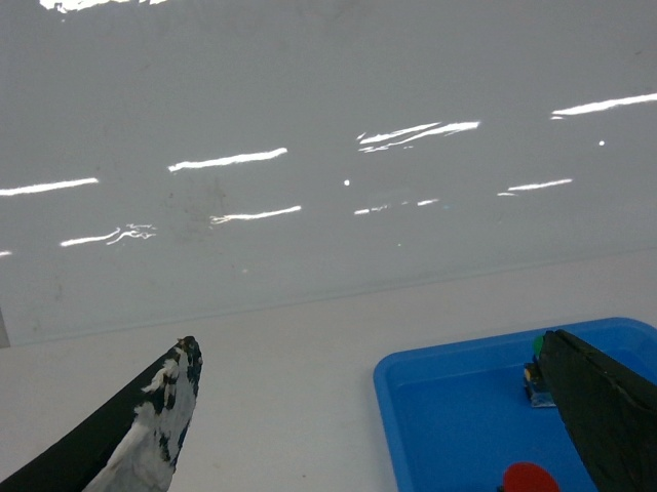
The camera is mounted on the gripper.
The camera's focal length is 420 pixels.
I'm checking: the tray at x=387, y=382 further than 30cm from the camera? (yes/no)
Yes
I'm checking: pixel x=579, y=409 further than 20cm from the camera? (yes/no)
No
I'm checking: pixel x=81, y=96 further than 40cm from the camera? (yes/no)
Yes
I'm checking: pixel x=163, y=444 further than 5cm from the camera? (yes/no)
Yes
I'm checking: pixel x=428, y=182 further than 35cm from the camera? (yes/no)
Yes
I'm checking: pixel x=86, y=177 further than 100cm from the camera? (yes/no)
No
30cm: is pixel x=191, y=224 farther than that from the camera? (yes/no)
Yes
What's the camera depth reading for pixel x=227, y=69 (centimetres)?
~58.1cm
